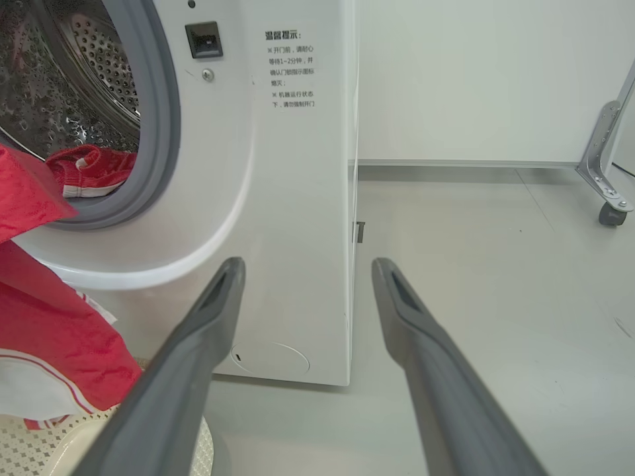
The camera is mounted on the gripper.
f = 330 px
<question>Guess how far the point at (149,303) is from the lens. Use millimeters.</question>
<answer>about 360 millimeters</answer>
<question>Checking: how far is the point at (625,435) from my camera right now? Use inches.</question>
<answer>about 16.5 inches</answer>
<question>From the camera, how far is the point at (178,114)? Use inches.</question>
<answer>about 9.1 inches</answer>
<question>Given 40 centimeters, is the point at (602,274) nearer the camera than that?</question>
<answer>no</answer>
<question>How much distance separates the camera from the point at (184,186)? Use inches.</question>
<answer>about 10.7 inches</answer>
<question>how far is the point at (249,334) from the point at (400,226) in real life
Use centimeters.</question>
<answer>about 49.0 centimeters</answer>
